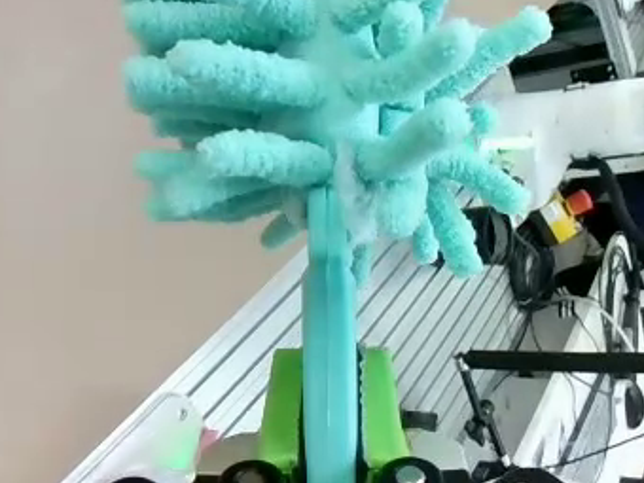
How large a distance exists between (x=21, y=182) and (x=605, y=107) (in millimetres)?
835

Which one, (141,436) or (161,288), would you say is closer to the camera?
(161,288)

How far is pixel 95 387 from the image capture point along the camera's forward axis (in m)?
0.39

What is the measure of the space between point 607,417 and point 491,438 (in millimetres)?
415

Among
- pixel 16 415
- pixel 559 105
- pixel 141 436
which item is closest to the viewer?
pixel 16 415

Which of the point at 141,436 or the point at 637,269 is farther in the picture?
the point at 637,269

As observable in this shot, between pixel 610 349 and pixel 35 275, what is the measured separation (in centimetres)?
112.0

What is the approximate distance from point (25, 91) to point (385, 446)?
0.32 metres

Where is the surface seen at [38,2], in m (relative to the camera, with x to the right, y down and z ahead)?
(-0.166, -0.139, 0.363)

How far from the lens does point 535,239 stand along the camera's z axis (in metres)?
1.18

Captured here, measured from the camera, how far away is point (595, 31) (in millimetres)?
2329

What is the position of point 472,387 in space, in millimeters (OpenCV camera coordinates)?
(218, 212, 966)

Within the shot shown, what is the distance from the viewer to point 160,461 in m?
0.57

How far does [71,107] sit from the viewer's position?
1.249 ft

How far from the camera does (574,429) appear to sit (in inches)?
42.26

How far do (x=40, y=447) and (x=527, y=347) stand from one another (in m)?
0.94

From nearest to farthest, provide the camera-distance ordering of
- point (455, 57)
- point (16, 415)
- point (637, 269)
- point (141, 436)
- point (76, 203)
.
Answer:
point (455, 57), point (16, 415), point (76, 203), point (141, 436), point (637, 269)

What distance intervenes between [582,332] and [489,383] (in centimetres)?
22.5

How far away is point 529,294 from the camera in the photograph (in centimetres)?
117.7

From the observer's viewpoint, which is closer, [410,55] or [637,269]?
[410,55]

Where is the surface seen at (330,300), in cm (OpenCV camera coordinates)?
(0.1, 1.0, 11.8)

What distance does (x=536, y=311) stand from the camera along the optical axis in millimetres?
1204

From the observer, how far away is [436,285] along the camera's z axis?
93.7cm
